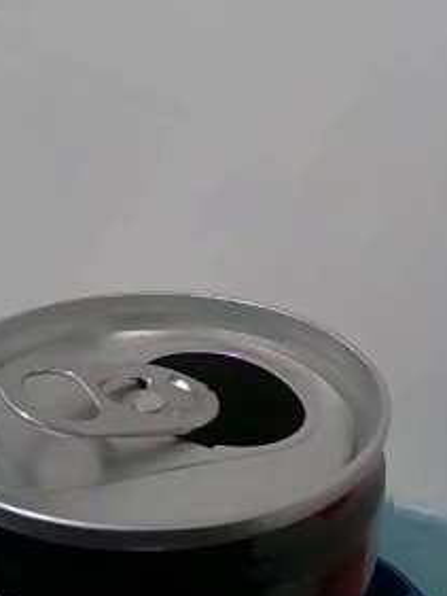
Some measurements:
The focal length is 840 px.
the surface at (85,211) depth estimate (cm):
57.7
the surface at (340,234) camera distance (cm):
40.8
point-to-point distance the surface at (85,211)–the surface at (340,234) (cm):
22.9
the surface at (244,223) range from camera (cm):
45.8
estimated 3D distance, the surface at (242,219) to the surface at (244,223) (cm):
0.3
